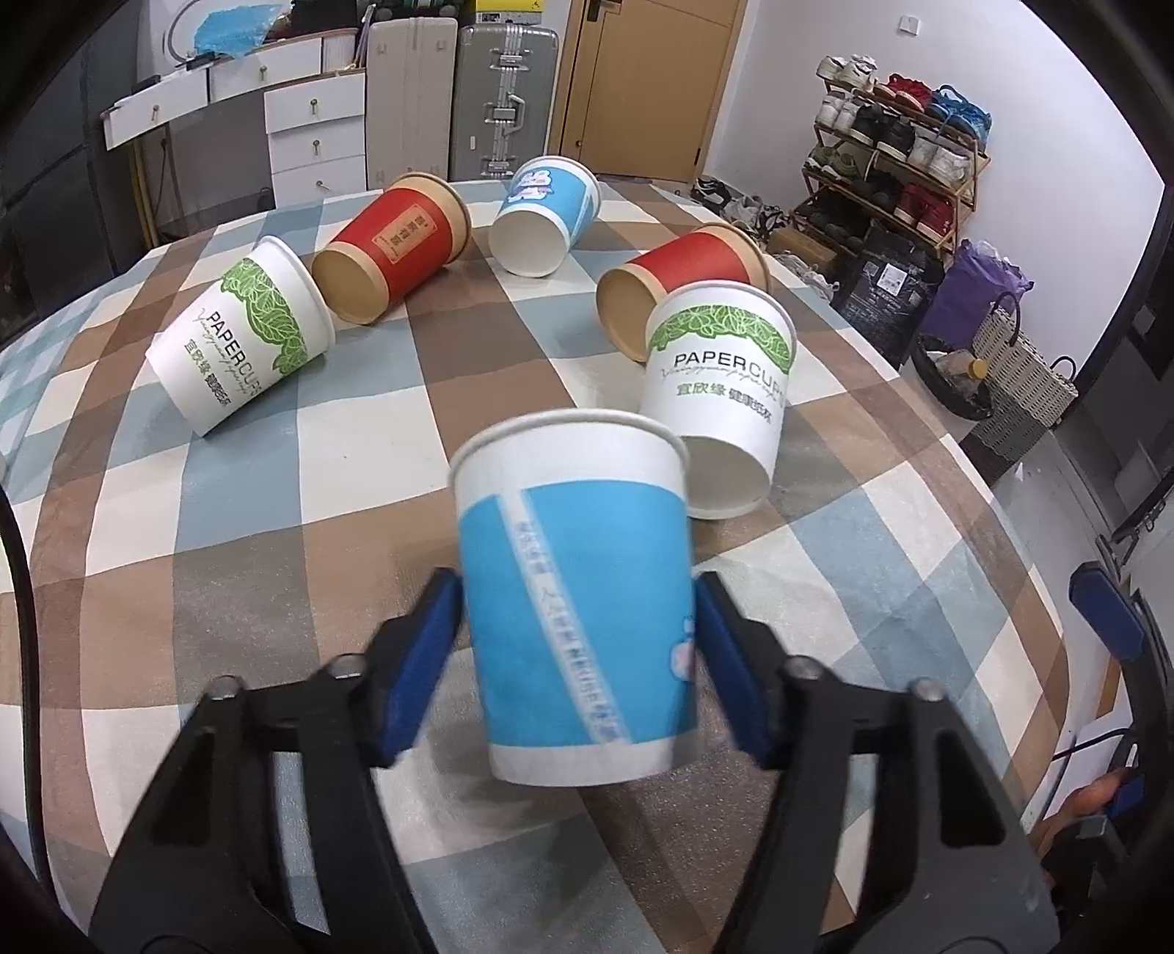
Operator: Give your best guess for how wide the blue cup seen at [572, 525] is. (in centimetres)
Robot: It measures about 5.4 cm.
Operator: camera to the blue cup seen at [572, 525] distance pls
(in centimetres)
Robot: 9.7 cm from the camera.
